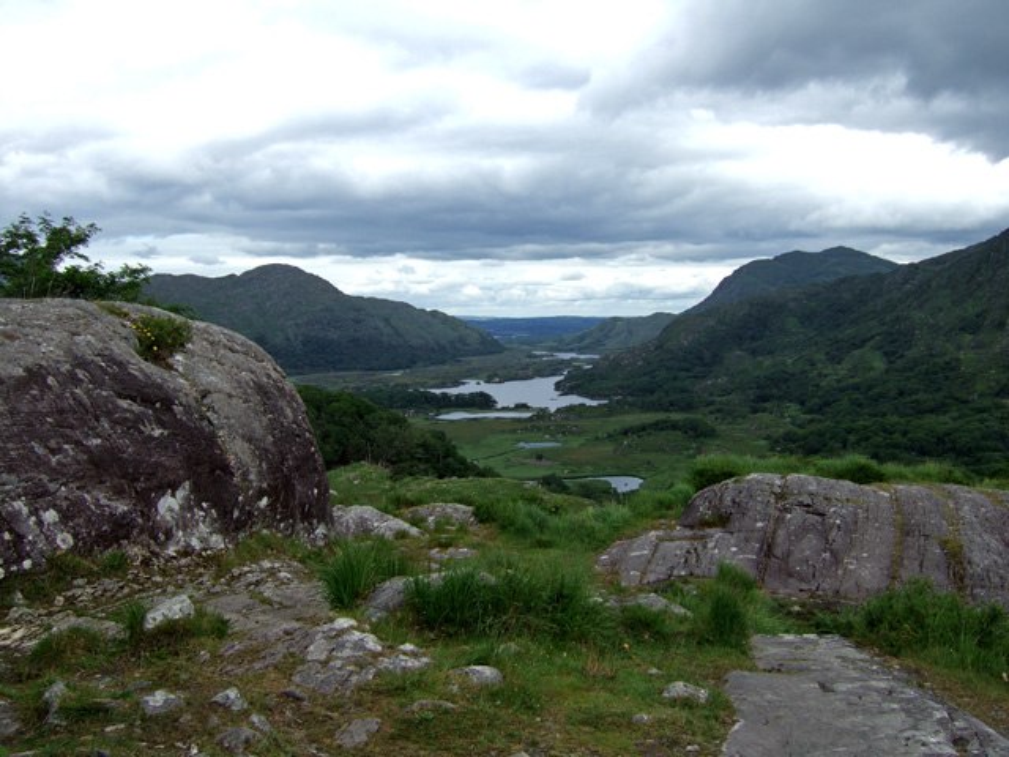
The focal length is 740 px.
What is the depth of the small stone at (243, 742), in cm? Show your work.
Opposite edges: (219, 743), (262, 737)
Actual span ≈ 31.4 cm
Apparent span = sqrt((262 - 219)^2 + (743 - 737)^2) = 43 px
Distance from the camera = focal length * actual span / apparent span = 740 * 31.4 / 43 = 540.4 cm
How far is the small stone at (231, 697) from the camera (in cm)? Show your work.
Opposite edges: (210, 701), (247, 701)
Actual span ≈ 29.5 cm
Apparent span = 247 - 210 = 37 px
Distance from the camera = focal length * actual span / apparent span = 740 * 29.5 / 37 = 590.0 cm
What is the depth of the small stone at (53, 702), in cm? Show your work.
Opposite edges: (61, 680), (45, 723)
Actual span ≈ 36.5 cm
Apparent span = sqrt((61 - 45)^2 + (723 - 680)^2) = 46 px
Distance from the camera = focal length * actual span / apparent span = 740 * 36.5 / 46 = 587.2 cm
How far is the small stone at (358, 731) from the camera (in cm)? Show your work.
Opposite edges: (336, 744), (380, 720)
Actual span ≈ 37.9 cm
Apparent span = sqrt((380 - 336)^2 + (744 - 720)^2) = 50 px
Distance from the camera = focal length * actual span / apparent span = 740 * 37.9 / 50 = 560.9 cm
